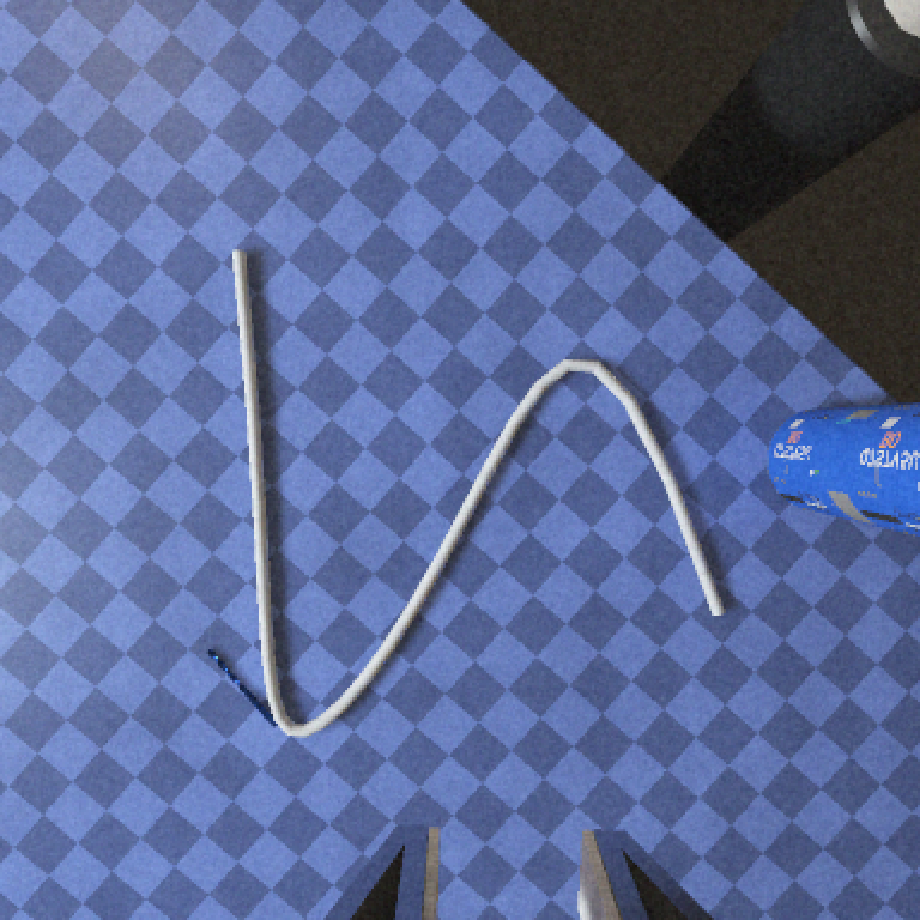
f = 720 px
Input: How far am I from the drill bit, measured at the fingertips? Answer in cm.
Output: 30.2 centimetres.
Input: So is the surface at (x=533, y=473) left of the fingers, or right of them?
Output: Right.
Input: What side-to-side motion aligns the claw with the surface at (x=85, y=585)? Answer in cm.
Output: 20.2 centimetres to the left.
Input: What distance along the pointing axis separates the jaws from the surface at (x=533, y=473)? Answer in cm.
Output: 27.2 centimetres.
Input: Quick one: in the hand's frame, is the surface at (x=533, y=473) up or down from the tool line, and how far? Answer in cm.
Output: 3.5 centimetres up.
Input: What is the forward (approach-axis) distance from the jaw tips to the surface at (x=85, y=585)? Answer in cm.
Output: 27.0 centimetres.
